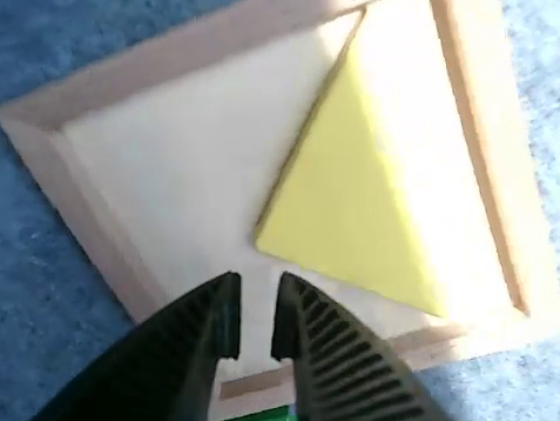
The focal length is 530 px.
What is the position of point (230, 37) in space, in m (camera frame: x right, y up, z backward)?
(-0.012, 0.040, -0.122)

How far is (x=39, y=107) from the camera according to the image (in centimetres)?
13.2

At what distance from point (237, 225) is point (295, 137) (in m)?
0.032

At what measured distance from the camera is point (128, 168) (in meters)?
0.145

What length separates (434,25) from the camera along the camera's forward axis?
0.125m

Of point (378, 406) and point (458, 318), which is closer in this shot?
point (378, 406)

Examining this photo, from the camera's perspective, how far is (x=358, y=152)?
5.37 inches

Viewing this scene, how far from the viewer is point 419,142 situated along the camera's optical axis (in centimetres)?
13.7

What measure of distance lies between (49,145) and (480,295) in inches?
5.11

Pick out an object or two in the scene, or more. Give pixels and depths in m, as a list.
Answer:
- large yellow triangle [356, 201]: 0.142 m

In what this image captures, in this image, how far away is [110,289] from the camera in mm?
169

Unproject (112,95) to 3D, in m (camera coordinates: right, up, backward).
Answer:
(-0.042, 0.028, -0.130)

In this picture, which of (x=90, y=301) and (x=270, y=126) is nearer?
(x=270, y=126)

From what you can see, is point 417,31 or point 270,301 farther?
point 270,301

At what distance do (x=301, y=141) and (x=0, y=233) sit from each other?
96mm

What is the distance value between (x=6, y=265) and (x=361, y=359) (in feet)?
0.396

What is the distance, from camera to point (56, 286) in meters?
0.169

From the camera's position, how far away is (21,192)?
0.153 meters
